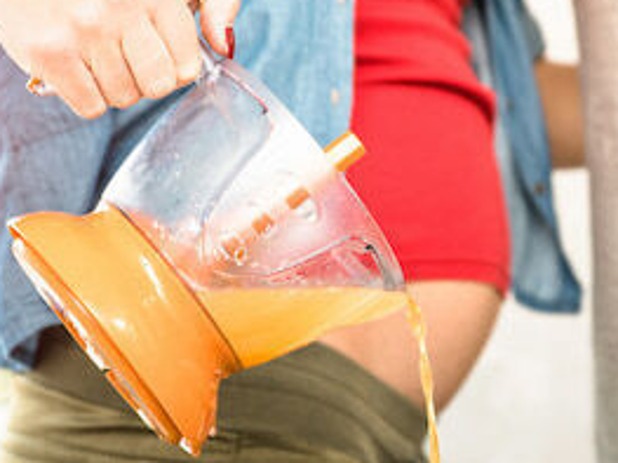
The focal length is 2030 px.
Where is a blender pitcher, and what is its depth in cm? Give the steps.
Location: (210, 255)
Edges: (83, 344), (360, 146)
Apparent span = √((360 - 83)² + (344 - 146)²) = 340 px
Actual span ≈ 17.1 cm
Distance from the camera = focal length × actual span / apparent span = 2030 × 17.1 / 340 = 102.1 cm
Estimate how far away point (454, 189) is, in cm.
133.5
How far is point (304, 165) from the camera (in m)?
1.01
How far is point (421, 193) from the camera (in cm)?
131.6
